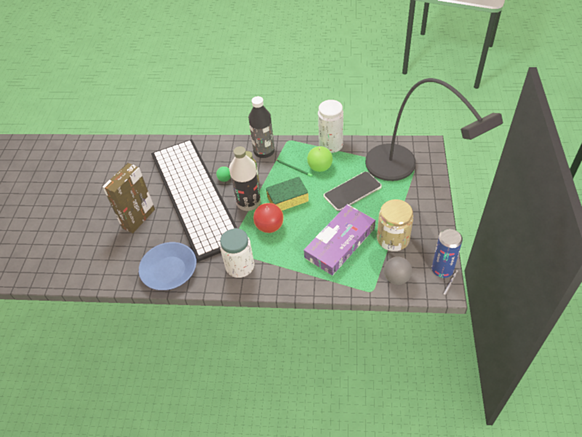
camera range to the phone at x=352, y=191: 5 feet
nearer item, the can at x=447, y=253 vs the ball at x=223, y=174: the can
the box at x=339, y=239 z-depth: 5 feet
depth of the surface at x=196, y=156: 6 feet
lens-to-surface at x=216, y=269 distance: 5 feet
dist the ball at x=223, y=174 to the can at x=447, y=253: 2 feet
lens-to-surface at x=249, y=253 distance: 4 feet
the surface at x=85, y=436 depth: 6 feet
